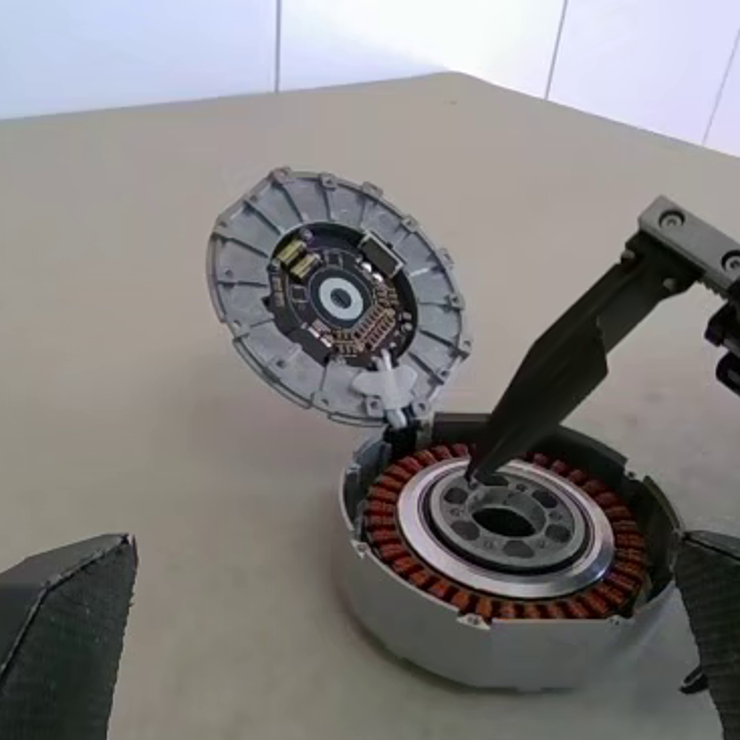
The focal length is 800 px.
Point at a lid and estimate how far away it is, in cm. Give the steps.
Position in the image: (339, 301)
Opposite edges: (234, 206), (438, 387)
Size in pixels = sqrt((438 - 234)^2 + (387 - 206)^2) = 273 px
Real size ≈ 8.2 cm
Distance = focal length * real size / size in pixels = 800 * 8.2 / 273 = 24.0 cm
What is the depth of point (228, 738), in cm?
19.6
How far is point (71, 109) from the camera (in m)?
0.62
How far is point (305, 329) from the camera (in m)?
0.24
